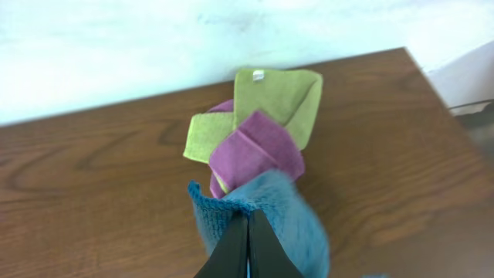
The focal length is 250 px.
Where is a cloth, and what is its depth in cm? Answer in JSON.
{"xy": [258, 150], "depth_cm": 38.6}
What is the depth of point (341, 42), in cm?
49.5
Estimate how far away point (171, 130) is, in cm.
44.3
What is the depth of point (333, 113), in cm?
47.4
